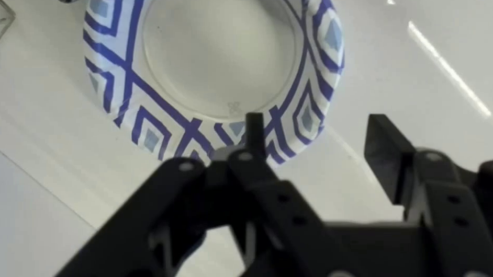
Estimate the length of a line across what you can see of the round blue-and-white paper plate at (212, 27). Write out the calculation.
Actual size ≈ 14.4 cm
Edges: (84, 34), (342, 45)
Apparent size = √((342 − 84)² + (45 − 34)²) = 258 px
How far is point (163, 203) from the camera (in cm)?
10.0
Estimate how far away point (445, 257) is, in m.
0.077
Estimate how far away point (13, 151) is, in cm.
31.8
